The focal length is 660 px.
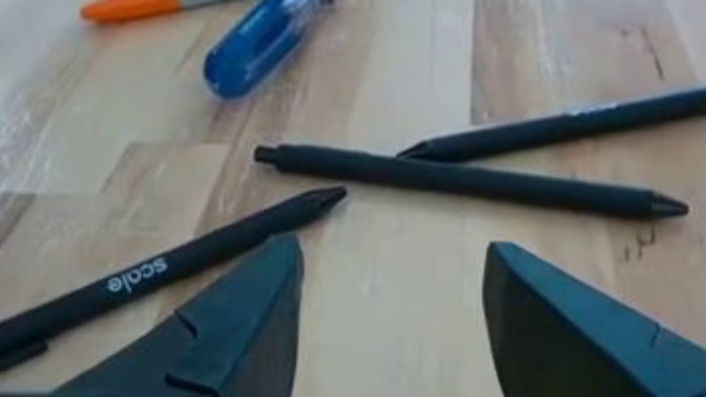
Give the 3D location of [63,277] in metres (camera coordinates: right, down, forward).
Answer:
(-0.096, 0.026, 0.216)

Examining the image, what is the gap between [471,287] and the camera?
0.199 m

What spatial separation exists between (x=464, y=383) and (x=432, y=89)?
133mm

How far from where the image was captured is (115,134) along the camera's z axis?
0.883ft

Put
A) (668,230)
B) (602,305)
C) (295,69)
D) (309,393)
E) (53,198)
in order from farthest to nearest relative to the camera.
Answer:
(295,69)
(53,198)
(668,230)
(309,393)
(602,305)

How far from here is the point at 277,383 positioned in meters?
0.086

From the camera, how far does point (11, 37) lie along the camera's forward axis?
0.340m

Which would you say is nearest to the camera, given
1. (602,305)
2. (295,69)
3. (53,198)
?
(602,305)

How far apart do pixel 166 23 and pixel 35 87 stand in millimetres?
73

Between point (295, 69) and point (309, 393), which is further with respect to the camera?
point (295, 69)

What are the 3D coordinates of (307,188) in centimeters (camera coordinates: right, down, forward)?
(-1.6, -0.4, 23.6)

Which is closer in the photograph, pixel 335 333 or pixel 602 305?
pixel 602 305

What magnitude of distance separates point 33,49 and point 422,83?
202 millimetres

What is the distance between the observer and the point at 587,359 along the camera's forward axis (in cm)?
7.2

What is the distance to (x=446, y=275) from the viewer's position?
20.3 centimetres

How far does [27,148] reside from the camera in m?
0.268

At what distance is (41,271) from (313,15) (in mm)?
175

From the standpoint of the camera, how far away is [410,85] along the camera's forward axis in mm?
275

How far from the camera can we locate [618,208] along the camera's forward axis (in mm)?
210

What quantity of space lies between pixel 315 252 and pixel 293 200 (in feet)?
0.066

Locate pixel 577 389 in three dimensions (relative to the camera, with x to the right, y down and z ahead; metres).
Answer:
(0.025, 0.021, 0.075)

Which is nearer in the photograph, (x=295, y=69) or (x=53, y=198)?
(x=53, y=198)

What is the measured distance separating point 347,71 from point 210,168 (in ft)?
0.257
